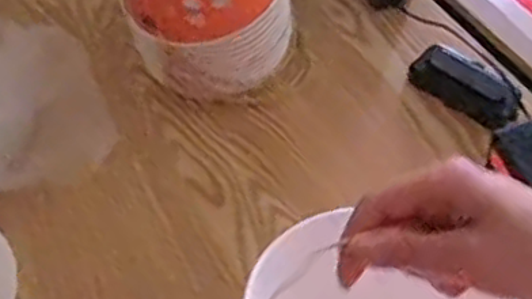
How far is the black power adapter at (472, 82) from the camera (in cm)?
78.7
